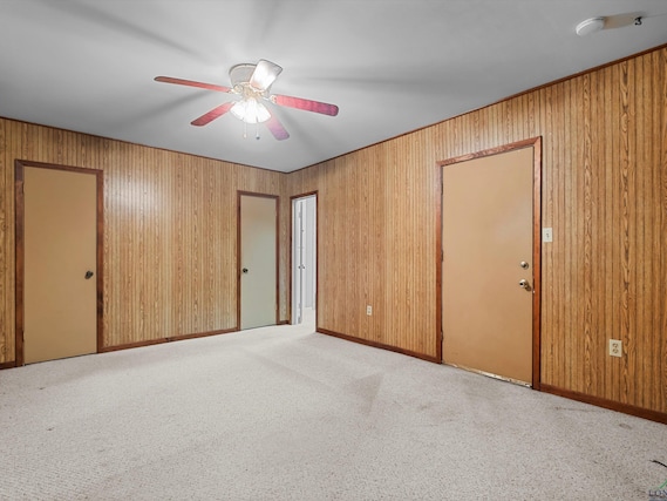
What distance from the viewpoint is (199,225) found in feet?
15.5

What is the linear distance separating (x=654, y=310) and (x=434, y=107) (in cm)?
232

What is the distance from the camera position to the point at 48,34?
207 cm

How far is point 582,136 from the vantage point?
105 inches

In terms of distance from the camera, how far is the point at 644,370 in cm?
238

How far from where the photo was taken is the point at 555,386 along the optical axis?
9.08ft

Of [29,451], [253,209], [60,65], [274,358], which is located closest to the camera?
[29,451]

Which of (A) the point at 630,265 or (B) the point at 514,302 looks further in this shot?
(B) the point at 514,302

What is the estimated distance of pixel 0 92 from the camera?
278 cm

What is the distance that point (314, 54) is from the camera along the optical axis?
2.31m

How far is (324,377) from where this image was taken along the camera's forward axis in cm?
316

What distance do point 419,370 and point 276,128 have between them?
2.61 metres

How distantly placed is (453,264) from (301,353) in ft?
6.42

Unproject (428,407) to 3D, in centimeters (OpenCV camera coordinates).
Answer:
(70, 117, 253)

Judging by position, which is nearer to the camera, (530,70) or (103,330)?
(530,70)

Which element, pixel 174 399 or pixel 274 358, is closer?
pixel 174 399

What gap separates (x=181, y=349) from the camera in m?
4.09

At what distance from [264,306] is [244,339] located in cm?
86

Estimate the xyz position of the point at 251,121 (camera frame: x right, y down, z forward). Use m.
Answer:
(-0.66, -1.03, 2.71)

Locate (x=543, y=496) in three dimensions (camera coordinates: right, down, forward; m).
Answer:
(0.98, 1.16, 1.61)

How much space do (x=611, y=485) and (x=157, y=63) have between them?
3.69m

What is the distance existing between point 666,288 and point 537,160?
1267 mm

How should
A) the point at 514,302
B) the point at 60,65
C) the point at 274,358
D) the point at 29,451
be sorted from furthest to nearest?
the point at 274,358, the point at 514,302, the point at 60,65, the point at 29,451
